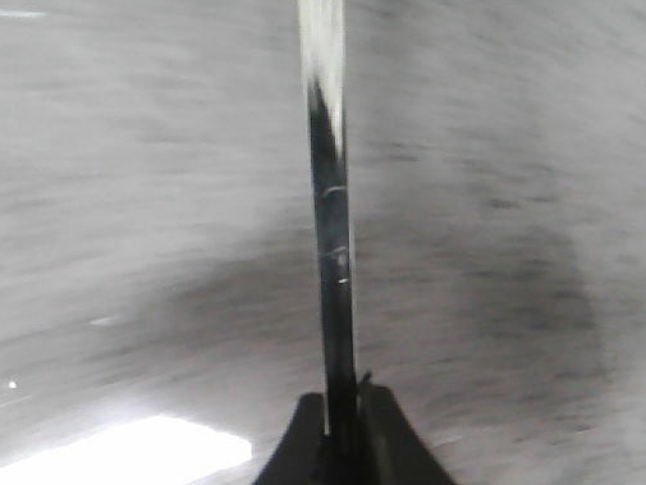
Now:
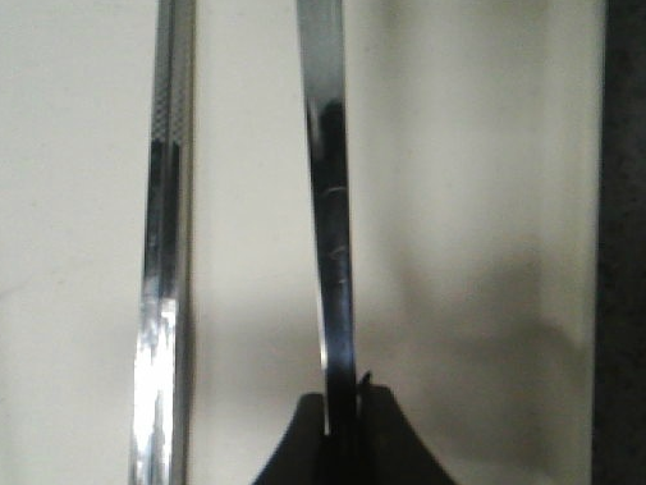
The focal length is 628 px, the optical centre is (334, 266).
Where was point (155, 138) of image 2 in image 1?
out of view
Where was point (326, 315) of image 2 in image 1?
moved
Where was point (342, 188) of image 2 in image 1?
moved
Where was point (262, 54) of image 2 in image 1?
out of view
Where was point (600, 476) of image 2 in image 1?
out of view
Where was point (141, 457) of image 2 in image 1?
out of view
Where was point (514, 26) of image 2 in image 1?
out of view
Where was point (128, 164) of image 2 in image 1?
out of view
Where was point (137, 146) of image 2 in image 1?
out of view
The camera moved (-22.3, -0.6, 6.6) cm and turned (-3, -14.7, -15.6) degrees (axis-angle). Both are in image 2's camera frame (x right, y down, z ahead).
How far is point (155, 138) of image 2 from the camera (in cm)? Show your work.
Match in image 1: out of view, so can't triangulate
Estimated depth ~ 14.6 cm
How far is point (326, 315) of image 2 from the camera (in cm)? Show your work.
Match in image 1: it moved, so can't triangulate
Estimated depth ~ 10.7 cm
